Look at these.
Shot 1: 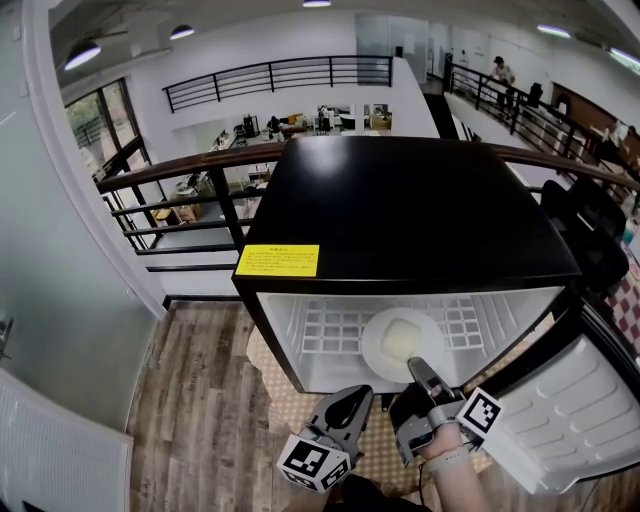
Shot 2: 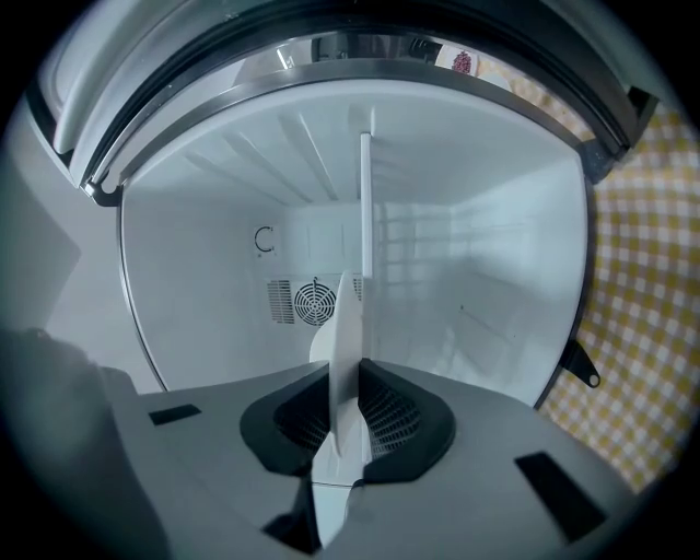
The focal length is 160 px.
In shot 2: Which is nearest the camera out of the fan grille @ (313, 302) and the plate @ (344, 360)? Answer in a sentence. The fan grille @ (313, 302) and the plate @ (344, 360) differ in depth, and the closer of them is the plate.
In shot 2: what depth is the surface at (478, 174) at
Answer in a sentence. The distance from the camera to the surface at (478, 174) is 11.8 centimetres.
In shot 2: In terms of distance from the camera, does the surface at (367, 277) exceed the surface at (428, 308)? No.
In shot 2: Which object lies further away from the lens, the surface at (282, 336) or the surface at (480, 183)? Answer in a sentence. Between the surface at (282, 336) and the surface at (480, 183), the one lying at greater depth is the surface at (282, 336).
